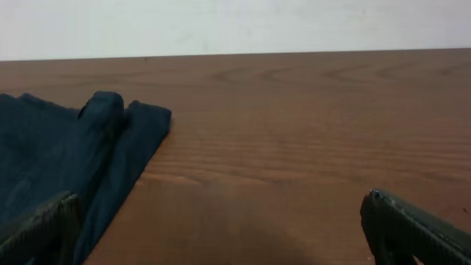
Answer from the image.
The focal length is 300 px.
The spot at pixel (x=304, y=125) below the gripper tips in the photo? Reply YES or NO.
NO.

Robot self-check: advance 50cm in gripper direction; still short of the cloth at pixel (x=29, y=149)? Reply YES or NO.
NO

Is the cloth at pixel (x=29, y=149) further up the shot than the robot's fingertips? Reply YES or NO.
YES.

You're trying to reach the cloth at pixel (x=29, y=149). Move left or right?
Easy: left.

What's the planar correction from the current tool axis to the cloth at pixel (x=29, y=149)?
It's 22.1cm left and 12.9cm down.

